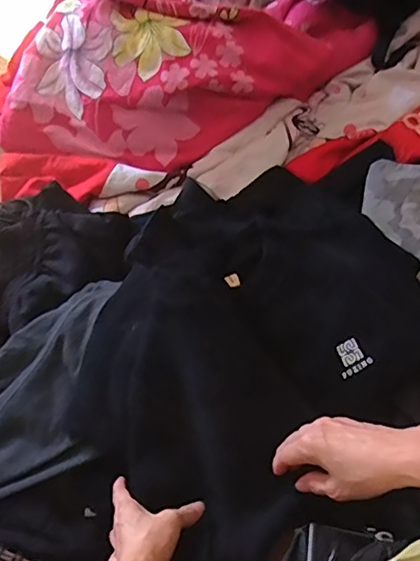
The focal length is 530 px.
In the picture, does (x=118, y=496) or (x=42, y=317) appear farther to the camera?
(x=42, y=317)

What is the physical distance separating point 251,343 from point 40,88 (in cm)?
54.3

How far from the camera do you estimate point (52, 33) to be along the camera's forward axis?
791 millimetres

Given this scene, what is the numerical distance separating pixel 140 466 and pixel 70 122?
0.542 meters

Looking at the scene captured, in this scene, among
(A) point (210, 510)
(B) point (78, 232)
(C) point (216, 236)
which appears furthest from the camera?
(B) point (78, 232)

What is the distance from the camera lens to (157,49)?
2.490ft

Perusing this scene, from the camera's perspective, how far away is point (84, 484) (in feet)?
2.151

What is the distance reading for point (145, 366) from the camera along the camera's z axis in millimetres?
571

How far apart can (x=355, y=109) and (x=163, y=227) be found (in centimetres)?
43.8

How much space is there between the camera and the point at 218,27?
2.577 feet

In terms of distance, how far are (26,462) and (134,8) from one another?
2.089 ft

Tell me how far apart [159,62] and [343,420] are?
56.2 centimetres

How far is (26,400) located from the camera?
0.631 metres

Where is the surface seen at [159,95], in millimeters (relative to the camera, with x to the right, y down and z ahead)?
(-73, -268, 768)

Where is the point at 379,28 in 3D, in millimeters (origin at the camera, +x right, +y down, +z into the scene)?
(285, -424, 890)

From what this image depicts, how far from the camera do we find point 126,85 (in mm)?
779

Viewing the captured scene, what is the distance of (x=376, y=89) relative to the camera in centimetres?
88.7

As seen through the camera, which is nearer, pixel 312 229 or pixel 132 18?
pixel 312 229

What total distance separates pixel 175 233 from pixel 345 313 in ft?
0.755

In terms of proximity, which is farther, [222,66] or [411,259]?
[222,66]

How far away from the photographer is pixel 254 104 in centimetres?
81.7

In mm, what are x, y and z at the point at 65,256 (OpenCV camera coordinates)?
(-203, -33, 744)

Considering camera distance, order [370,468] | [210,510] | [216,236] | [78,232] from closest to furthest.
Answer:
[370,468], [210,510], [216,236], [78,232]
